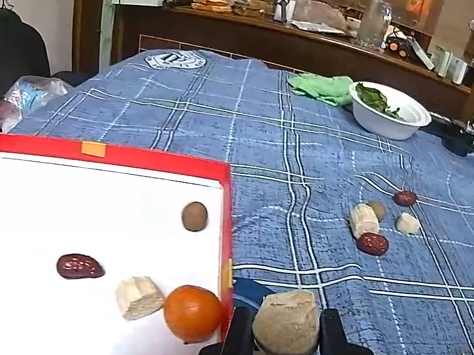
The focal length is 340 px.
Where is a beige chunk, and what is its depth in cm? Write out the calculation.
Position in the image: (286, 324)
Opposite edges: (252, 325), (319, 325)
Apparent size = 319 − 252 = 67 px
Actual size ≈ 2.2 cm
Distance = focal length × actual size ÷ apparent size = 340 × 2.2 ÷ 67 = 11.2 cm
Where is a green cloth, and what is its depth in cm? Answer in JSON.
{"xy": [324, 85], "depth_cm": 58.9}
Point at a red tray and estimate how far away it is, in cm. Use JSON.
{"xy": [112, 151], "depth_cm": 26.8}
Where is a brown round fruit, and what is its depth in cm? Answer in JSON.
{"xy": [194, 216], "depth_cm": 24.6}
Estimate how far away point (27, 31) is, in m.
0.750
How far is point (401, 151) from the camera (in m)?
0.478
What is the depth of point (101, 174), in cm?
27.0
